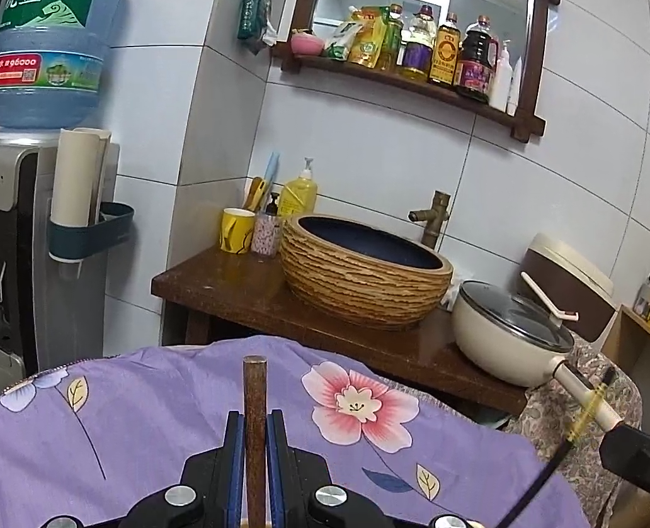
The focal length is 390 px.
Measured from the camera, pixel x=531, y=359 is 632 millimeters away.
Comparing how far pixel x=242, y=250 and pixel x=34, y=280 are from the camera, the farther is pixel x=242, y=250.
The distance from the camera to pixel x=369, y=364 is 688 millimeters.
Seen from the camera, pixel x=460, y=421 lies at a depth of 492 millimeters.
